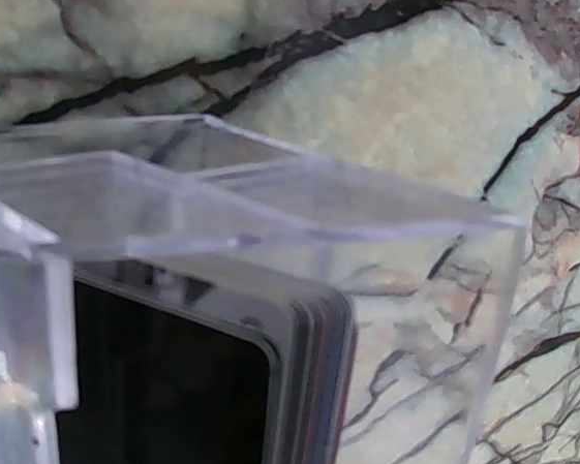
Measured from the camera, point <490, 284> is 21 cm away.
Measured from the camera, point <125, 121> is 13 cm away.
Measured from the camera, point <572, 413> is 28 cm away.
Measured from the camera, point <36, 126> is 12 cm away.
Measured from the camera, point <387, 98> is 16 cm away.
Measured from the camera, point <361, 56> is 15 cm away.
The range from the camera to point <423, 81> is 16 cm.
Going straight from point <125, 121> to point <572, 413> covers 24 cm.
